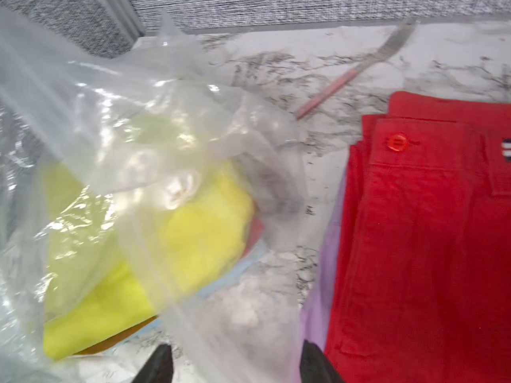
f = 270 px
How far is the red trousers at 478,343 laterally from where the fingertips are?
right by 0.166 meters
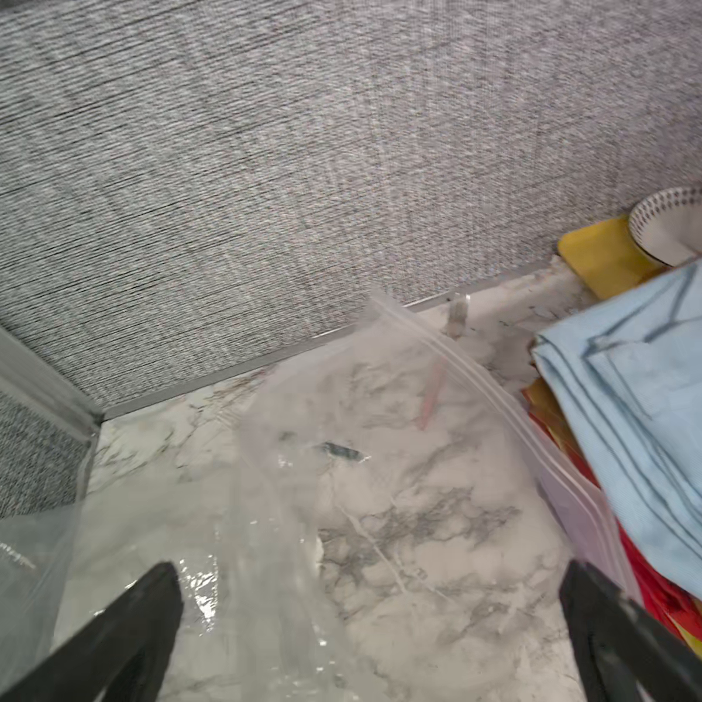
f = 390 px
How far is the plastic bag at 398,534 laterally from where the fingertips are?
right by 0.037 meters
